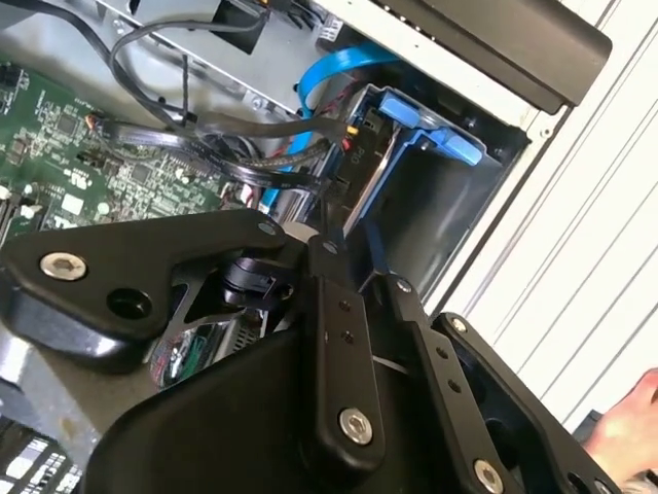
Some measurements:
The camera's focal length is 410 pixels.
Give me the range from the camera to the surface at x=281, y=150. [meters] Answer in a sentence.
I'd say 0.31 meters.

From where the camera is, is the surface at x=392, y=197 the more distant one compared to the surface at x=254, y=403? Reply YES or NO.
YES

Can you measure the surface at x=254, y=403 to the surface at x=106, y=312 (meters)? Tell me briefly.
Around 0.03 meters, point to point.

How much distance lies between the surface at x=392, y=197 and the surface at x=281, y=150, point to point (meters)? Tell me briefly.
~0.09 meters

